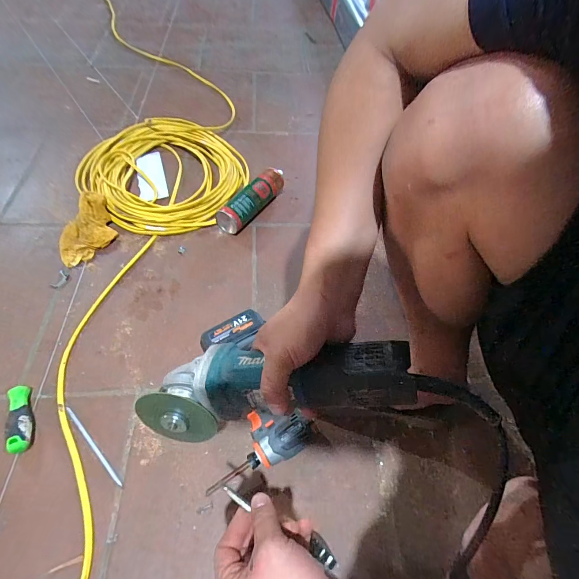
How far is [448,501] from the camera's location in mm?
513

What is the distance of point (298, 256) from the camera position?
790 mm

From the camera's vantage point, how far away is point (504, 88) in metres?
0.21

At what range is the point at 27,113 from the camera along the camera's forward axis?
104.4cm

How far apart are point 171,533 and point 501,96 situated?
2.019 ft

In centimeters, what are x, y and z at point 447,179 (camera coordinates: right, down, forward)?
(11.4, -7.9, 24.3)

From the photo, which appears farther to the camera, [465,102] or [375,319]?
[375,319]

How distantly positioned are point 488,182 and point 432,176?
0.123 feet

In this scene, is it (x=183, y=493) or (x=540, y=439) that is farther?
(x=183, y=493)

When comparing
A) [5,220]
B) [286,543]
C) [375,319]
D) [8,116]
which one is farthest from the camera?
[8,116]

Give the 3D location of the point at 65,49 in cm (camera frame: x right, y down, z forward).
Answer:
(-84.0, -90.3, 127.2)

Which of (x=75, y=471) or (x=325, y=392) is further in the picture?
(x=75, y=471)

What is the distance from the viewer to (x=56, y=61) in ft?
4.07

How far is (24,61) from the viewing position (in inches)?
48.36

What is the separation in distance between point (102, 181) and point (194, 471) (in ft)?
2.29

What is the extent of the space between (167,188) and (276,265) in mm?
362

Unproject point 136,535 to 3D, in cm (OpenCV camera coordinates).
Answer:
(-21.7, 34.8, 47.9)

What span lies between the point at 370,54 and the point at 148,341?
0.57 meters

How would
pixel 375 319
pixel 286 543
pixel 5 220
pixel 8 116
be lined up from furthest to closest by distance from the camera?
1. pixel 8 116
2. pixel 5 220
3. pixel 375 319
4. pixel 286 543

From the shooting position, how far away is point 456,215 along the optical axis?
0.25 meters

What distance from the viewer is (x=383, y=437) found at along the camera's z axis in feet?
1.85

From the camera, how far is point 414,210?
27.8 centimetres

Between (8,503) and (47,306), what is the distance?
1.105 ft
